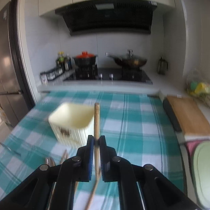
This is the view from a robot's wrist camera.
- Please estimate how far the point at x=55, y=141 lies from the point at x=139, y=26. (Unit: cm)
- approx 118.4cm
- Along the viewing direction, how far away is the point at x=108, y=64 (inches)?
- The point at x=108, y=64 sits about 47.0in away.
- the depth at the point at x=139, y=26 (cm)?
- Maybe 80.6cm.
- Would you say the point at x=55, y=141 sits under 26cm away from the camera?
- No
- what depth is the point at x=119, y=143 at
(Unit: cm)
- Somewhere near 39.4cm.
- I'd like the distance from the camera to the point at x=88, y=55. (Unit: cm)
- 89.1cm, roughly.
